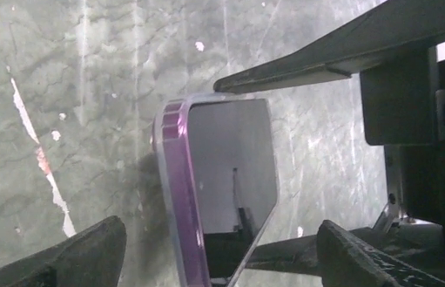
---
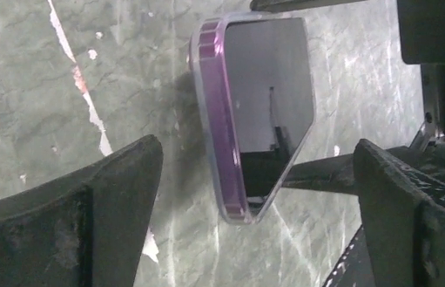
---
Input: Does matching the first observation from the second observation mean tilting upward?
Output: Yes.
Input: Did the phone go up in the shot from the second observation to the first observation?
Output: No.
